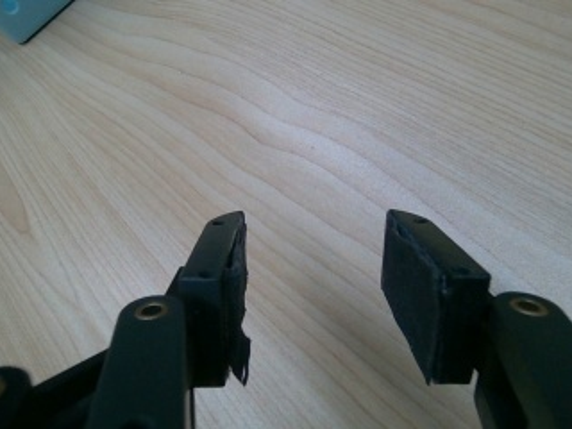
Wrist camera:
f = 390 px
> Is the spot at pixel (496, 159) more remote from the camera than the spot at pixel (385, 261)? (Y/N)
Y
> How much distance separates the camera from the spot at pixel (385, 397)?
around 5.0 in
> Which one's further back, the spot at pixel (34, 90) or the spot at pixel (272, 224)?
the spot at pixel (34, 90)
> What's the straight distance from the spot at pixel (272, 224) over to the spot at pixel (385, 397)?
around 3.0 in
> What's the distance to the spot at pixel (279, 131) from the camera position?
around 7.1 in
